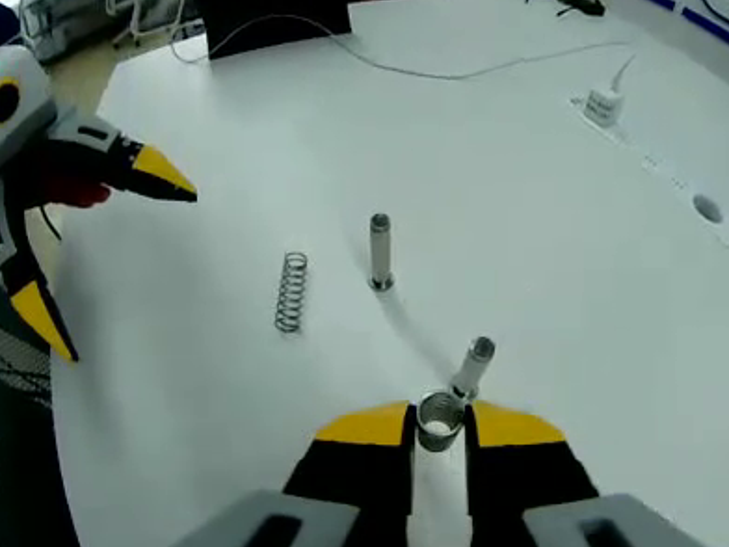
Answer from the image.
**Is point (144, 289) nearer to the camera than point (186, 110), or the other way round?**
point (144, 289)

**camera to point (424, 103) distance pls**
38.8 centimeters

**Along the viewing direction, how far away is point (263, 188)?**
31.4 centimeters

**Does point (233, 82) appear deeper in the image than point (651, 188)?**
yep

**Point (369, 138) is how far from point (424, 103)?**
9.1 centimeters

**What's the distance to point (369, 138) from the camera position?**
34.9 centimeters

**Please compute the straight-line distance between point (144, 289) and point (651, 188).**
45.2 centimeters

